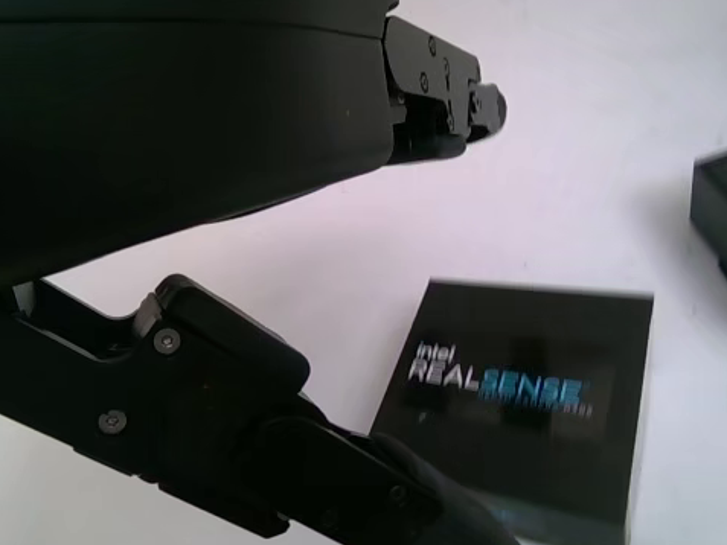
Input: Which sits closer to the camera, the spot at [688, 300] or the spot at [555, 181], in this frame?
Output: The spot at [688, 300].
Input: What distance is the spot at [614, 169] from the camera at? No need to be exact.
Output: ~307 mm.
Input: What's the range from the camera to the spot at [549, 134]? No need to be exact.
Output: ~337 mm.
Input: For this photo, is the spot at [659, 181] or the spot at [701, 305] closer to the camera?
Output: The spot at [701, 305].
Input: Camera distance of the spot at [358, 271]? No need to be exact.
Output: ~313 mm.
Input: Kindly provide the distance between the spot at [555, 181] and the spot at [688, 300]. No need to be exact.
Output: ~93 mm.
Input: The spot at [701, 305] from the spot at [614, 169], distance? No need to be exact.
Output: ~89 mm.
